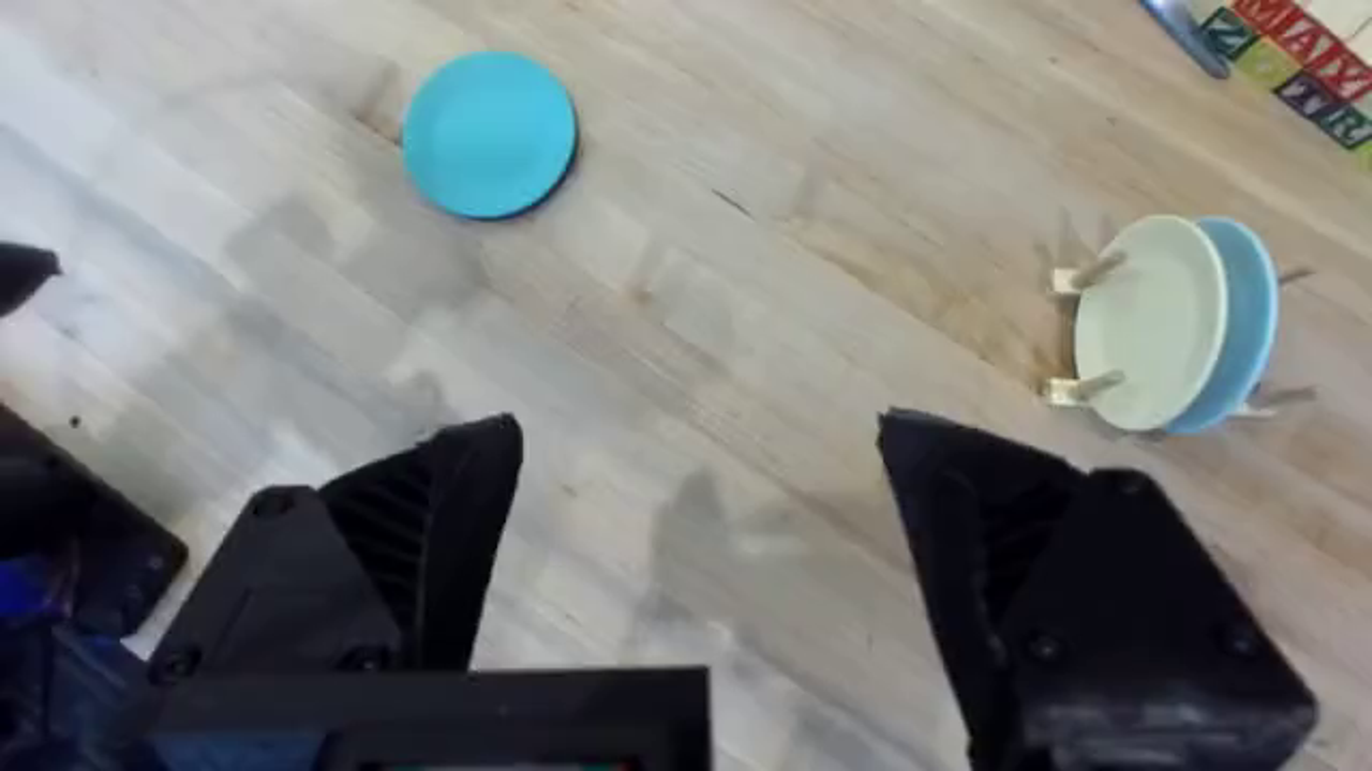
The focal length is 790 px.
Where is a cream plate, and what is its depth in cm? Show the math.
Pixel: (1147, 322)
Endpoints: (1103, 419), (1199, 227)
Span in pixels = √((1199 - 1103)² + (419 - 227)²) = 215 px
Real span ≈ 11.5 cm
Distance from the camera = focal length · real span / span in pixels = 790 · 11.5 / 215 = 42.3 cm
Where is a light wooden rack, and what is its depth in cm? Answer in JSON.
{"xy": [1066, 392], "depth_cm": 46.4}
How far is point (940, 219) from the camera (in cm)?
49.8
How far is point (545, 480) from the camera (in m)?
0.492
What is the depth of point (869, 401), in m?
0.486
